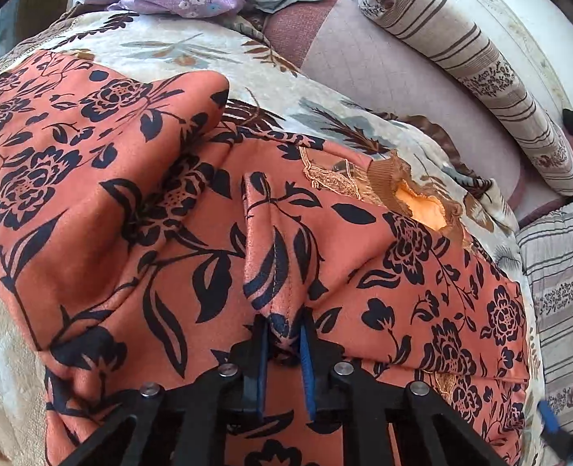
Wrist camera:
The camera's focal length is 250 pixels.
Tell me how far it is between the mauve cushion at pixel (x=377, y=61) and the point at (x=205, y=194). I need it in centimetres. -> 43.0
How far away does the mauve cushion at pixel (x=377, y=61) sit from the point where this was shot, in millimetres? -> 364
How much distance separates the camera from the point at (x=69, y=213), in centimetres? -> 6.7
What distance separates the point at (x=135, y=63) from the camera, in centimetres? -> 20.0
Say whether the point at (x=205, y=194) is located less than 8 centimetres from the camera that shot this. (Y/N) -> N
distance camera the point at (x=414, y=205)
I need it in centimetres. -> 23.7
